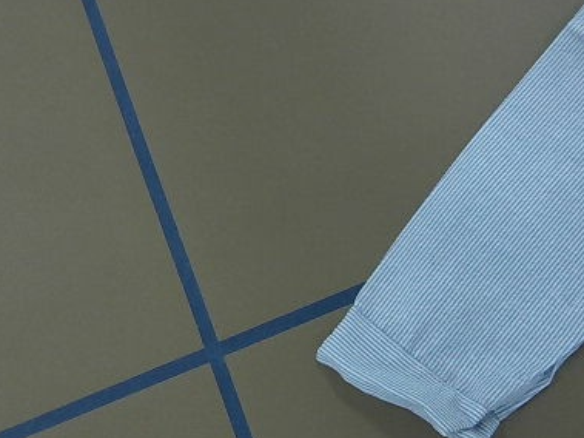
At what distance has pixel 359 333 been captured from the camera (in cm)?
46.4

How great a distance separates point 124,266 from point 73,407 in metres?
0.099

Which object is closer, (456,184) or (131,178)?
(456,184)

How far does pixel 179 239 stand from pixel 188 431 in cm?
12.7

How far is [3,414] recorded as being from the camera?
484mm

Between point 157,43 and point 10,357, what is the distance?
0.245 m

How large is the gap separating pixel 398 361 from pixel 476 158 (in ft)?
0.480

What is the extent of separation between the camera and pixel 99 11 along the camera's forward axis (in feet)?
1.790

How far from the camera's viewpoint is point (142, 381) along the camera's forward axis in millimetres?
477

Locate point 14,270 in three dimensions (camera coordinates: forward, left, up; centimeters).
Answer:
(50.6, 19.4, -3.6)

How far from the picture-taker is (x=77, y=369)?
48.5cm

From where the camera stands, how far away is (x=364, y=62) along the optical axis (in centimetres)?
50.9

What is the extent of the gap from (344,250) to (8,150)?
0.256 meters

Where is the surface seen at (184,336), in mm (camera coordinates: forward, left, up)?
(480, 72, -79)

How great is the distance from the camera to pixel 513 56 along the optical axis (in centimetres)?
49.6

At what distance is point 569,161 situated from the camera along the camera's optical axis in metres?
0.472

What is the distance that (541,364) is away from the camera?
44.2cm

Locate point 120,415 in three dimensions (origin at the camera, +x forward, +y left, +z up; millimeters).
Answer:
(474, 112, -129)

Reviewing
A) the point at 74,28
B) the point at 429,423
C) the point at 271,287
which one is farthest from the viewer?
the point at 74,28

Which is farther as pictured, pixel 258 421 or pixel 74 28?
pixel 74 28

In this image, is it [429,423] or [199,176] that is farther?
[199,176]

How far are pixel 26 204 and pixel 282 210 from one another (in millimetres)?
184

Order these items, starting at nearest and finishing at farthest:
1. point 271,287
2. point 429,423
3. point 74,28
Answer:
point 429,423 → point 271,287 → point 74,28
